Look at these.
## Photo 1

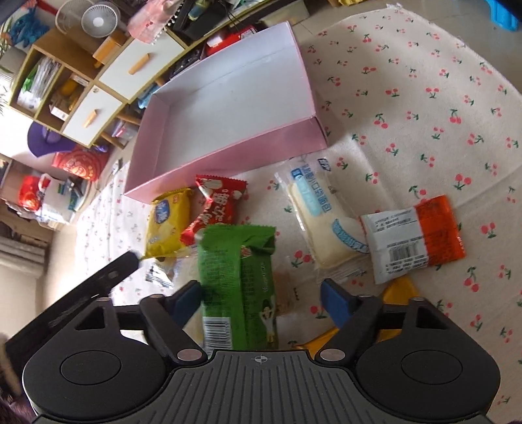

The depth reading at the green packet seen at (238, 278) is 14.5 cm.
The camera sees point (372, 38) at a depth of 21.4 cm.
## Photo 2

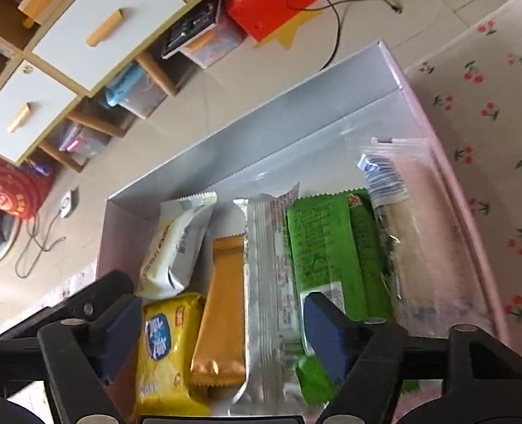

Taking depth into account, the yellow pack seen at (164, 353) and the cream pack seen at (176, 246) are 7.5 cm apart.
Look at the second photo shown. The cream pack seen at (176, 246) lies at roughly 28.9 cm from the camera.
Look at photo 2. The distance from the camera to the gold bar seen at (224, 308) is 25.1 cm.
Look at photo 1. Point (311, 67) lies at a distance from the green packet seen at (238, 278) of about 25.7 cm.
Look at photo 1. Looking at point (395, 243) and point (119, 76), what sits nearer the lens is point (395, 243).
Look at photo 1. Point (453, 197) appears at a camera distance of 14.4 cm.
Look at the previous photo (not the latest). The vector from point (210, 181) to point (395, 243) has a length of 17.4 cm.
